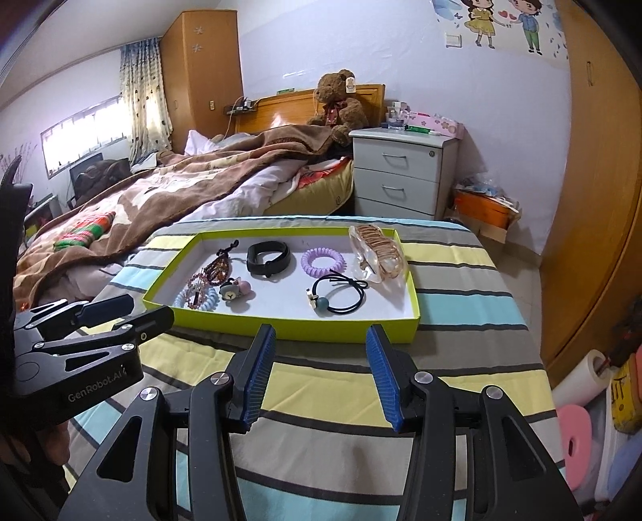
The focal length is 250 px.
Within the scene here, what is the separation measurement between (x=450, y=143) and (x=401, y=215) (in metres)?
0.393

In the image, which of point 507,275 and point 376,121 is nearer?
point 507,275

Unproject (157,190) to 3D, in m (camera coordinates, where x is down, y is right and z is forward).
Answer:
(-0.321, -0.658, 0.813)

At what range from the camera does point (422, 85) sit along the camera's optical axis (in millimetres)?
965

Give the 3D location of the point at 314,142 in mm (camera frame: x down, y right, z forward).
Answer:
(-602, -22, 1063)

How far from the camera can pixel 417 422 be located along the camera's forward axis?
0.207 ft

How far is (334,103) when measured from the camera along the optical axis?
104.2cm

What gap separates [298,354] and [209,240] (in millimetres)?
226

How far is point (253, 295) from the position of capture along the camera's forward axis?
0.853ft

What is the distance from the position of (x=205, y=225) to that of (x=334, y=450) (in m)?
0.424

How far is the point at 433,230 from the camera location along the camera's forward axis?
0.353 m

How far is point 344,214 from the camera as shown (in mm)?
1177

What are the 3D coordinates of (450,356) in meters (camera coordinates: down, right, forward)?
(0.075, 0.113, 0.183)

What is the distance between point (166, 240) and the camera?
395 mm

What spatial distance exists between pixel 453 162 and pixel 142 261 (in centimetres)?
124.6

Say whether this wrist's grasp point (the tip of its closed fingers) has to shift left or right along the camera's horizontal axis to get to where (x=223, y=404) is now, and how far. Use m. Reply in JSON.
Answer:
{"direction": "left", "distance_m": 0.032}

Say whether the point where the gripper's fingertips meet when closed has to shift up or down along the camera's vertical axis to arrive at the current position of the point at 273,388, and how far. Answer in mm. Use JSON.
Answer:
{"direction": "down", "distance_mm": 56}

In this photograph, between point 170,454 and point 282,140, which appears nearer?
point 170,454

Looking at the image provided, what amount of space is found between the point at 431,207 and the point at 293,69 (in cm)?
147.2

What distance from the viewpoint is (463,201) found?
968 millimetres

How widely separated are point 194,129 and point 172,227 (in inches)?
72.79

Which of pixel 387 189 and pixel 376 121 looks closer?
pixel 387 189

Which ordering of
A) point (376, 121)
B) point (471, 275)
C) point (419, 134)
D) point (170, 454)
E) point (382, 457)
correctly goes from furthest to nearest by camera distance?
1. point (376, 121)
2. point (419, 134)
3. point (471, 275)
4. point (382, 457)
5. point (170, 454)

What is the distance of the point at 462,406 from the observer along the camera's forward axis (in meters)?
0.064

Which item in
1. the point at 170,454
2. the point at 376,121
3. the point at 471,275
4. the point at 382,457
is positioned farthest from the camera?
the point at 376,121

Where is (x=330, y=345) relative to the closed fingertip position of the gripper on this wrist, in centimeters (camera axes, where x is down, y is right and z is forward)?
(2.9, 0.8, 7.8)

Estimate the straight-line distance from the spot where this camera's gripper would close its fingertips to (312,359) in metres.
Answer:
0.078
